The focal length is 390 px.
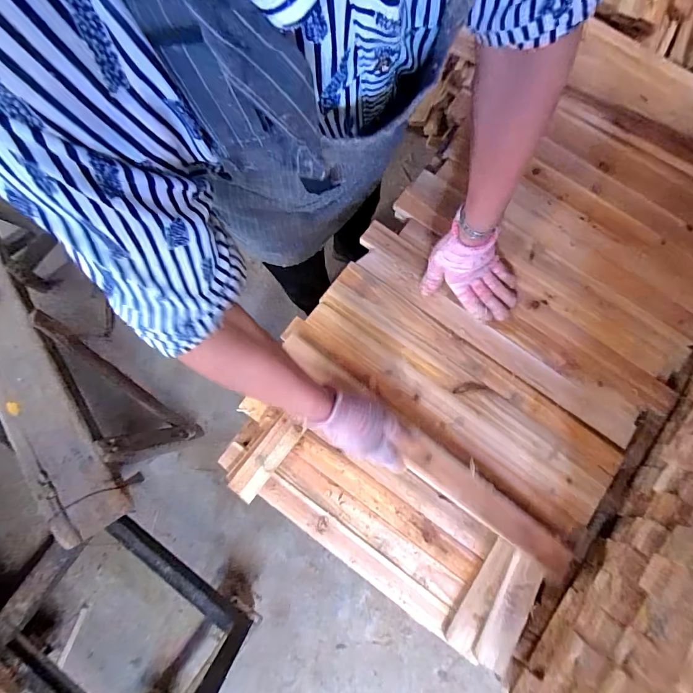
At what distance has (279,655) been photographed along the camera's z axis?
1.118 metres

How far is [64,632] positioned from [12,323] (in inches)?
36.74

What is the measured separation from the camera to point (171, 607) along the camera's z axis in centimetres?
113.5

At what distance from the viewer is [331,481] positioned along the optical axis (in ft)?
2.060

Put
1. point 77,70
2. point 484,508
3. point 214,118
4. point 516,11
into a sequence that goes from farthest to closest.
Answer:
point 484,508 → point 516,11 → point 214,118 → point 77,70

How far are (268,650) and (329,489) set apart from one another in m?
0.843

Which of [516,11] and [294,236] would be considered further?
[294,236]

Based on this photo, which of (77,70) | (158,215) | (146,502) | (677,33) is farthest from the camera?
(146,502)

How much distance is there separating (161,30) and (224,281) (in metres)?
0.189

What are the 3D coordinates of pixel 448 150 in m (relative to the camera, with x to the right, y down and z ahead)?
(0.176, -0.339, 0.665)

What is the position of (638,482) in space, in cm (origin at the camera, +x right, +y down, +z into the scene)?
(44.7, 20.9, 59.2)

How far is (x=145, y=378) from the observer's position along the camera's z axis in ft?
4.125

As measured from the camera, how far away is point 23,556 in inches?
47.37

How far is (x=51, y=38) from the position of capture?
0.470 ft

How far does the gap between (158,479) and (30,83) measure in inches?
52.29

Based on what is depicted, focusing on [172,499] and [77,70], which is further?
[172,499]

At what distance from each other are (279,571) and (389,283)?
982mm

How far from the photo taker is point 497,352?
1.988ft

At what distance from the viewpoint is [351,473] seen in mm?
626

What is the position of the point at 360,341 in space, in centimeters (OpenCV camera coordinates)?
(2.2, -0.7, 59.8)

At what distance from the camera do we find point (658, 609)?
0.422 meters

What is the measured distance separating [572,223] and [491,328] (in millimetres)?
240

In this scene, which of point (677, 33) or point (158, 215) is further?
point (677, 33)
